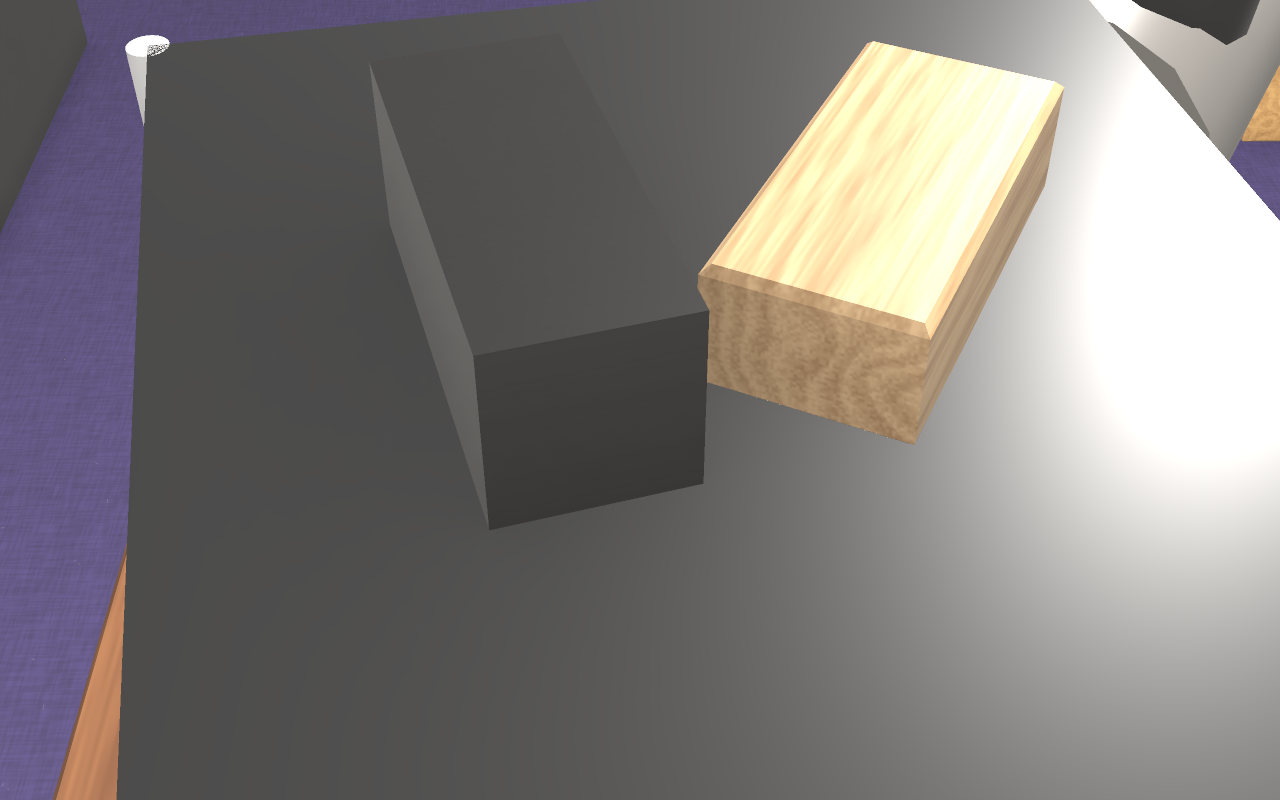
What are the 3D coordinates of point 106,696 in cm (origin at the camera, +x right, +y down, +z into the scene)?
(-18.2, 10.1, 55.0)

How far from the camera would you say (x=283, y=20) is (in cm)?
229.7

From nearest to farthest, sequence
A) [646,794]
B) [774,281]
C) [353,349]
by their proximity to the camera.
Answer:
[646,794] < [774,281] < [353,349]

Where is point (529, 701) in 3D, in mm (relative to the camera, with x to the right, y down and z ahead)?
(-14, 38, 202)

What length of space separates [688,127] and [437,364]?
0.266ft

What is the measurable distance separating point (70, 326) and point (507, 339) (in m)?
1.693

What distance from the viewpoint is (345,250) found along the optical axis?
273 millimetres

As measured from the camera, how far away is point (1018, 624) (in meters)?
0.211

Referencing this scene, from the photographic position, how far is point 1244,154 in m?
2.035

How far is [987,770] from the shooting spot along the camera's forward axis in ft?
0.637

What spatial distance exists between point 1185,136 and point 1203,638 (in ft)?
0.403

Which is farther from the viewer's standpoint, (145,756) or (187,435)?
(187,435)

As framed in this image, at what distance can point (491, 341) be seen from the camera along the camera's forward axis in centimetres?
20.5

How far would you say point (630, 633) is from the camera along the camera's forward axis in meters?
0.210

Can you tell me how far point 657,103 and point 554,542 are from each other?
0.115 metres

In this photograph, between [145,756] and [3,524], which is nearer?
[145,756]

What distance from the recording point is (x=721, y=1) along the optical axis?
33.8 cm
